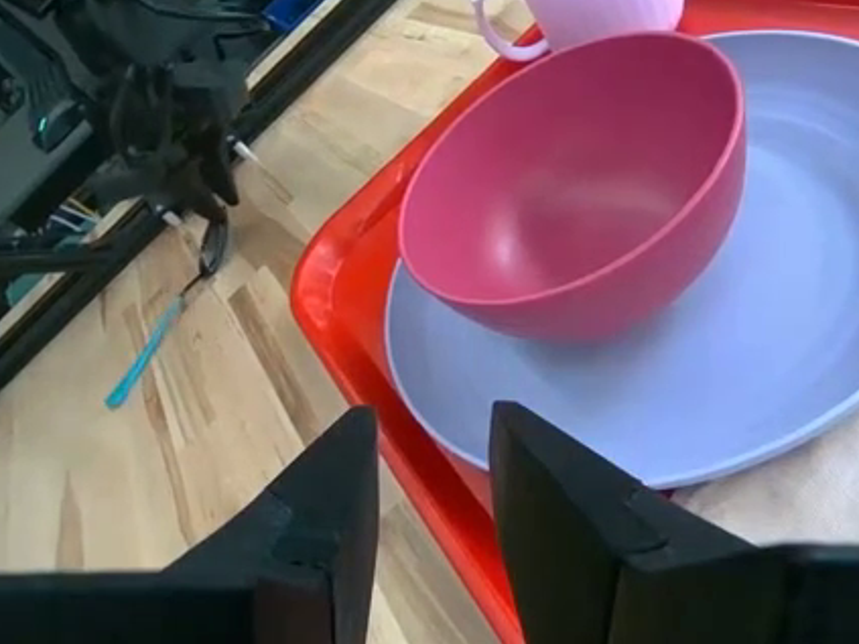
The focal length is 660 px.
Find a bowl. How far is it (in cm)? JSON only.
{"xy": [569, 210], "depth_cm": 33.6}
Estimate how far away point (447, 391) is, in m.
0.325
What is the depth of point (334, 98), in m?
0.693
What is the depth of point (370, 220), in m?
0.492
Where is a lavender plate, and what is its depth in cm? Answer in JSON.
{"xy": [813, 307], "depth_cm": 25.9}
